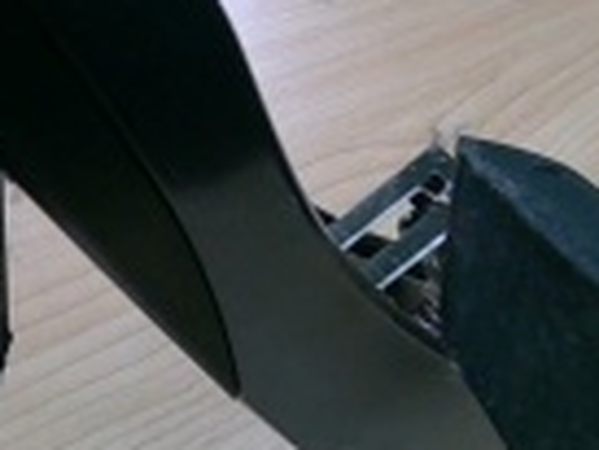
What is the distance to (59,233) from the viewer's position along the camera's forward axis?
320 mm

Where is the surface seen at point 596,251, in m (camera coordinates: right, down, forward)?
(0.024, 0.002, 0.083)

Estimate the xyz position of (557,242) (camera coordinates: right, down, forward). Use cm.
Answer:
(2.1, 0.1, 8.6)

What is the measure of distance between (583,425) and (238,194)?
0.033 meters

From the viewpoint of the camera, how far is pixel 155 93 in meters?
0.068

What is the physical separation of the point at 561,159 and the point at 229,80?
0.323 metres

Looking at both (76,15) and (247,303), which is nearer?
(76,15)

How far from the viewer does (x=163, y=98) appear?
0.224ft

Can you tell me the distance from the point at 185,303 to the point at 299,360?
0.69 inches

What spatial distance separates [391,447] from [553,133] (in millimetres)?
274

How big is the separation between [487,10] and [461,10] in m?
0.012

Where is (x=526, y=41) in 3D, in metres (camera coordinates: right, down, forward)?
(0.097, -0.081, 0.432)

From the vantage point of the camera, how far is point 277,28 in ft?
1.382

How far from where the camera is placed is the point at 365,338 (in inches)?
3.98

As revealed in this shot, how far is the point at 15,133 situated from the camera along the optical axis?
2.69 inches

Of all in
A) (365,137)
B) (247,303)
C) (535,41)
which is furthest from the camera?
(535,41)

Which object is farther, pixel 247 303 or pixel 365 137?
pixel 365 137

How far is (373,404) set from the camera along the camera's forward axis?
11.7 centimetres

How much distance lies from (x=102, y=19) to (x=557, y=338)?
0.047 m

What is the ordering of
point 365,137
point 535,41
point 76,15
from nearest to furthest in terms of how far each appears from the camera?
point 76,15 < point 365,137 < point 535,41

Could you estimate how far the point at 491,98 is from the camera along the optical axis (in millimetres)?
400

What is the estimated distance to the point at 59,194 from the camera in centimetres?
7.4
